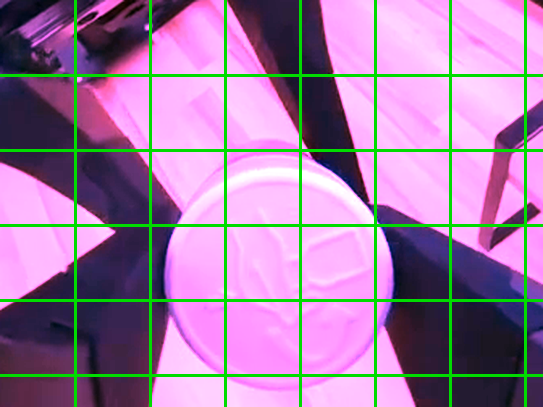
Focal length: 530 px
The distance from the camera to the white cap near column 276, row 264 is 8.8 cm.
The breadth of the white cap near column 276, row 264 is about 3.9 cm.
